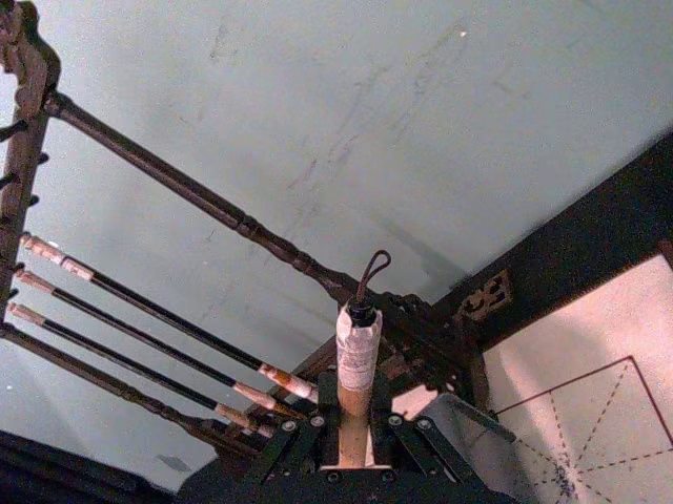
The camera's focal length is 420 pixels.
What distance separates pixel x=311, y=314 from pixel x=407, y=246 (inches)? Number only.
5.8
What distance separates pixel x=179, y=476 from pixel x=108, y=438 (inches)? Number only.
6.8
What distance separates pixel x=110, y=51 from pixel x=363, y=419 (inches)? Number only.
12.6
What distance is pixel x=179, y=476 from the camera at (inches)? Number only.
34.1
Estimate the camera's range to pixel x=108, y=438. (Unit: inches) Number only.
31.2
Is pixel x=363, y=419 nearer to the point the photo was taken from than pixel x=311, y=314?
yes
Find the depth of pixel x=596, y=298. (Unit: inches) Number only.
10.1
